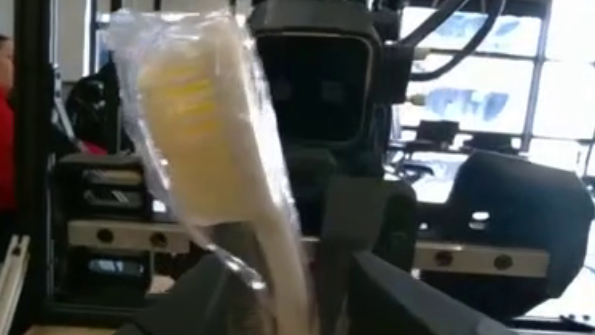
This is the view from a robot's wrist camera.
Between point (206,323) and point (428,244), which is further from where the shot was taken? -> point (428,244)
Along the viewing direction, how far away is the brush at (275,276) in cm? Roughly is fine. -> 10
Is point (359,47) located more distant from the camera compared to point (323,260)? -> Yes.
